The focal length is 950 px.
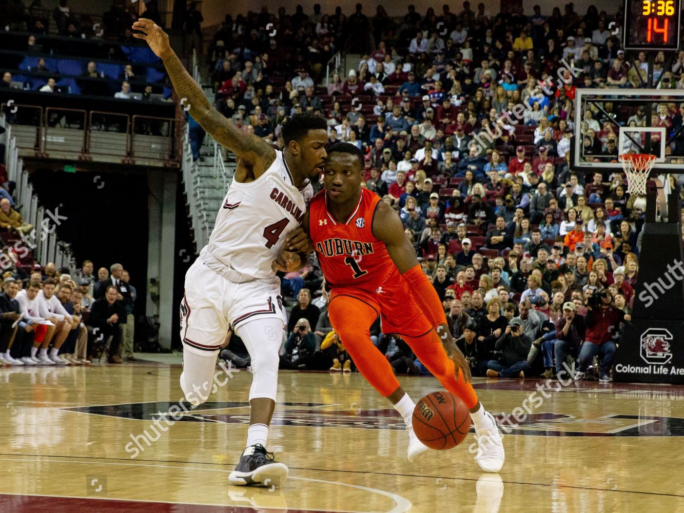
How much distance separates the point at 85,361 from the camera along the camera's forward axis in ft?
52.9

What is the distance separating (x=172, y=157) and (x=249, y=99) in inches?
96.5

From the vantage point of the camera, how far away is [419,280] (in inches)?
212

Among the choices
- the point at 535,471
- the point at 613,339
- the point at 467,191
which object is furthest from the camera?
the point at 467,191

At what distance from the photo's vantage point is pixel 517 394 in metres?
11.0

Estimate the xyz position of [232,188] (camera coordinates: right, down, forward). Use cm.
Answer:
(-60, -37, 525)

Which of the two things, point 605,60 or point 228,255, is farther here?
point 605,60

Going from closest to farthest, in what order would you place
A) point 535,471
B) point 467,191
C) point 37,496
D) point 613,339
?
point 37,496 < point 535,471 < point 613,339 < point 467,191

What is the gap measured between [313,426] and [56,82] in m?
16.4

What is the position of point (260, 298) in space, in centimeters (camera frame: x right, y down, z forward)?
(-44, 22, 512)

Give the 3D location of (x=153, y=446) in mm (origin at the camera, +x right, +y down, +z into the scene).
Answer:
(-1159, 1167, 5862)

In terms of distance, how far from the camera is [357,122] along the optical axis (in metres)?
20.8

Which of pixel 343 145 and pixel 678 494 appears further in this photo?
pixel 343 145

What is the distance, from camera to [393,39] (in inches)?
958

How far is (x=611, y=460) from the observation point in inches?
219

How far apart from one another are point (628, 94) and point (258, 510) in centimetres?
1104

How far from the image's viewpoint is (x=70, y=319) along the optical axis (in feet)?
52.1

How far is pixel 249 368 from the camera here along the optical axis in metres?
15.5

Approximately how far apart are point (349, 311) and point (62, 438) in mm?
2115

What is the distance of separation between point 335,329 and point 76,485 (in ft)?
5.81

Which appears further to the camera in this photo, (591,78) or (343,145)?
(591,78)

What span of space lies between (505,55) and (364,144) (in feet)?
14.5

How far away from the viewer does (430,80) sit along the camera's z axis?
22.1m
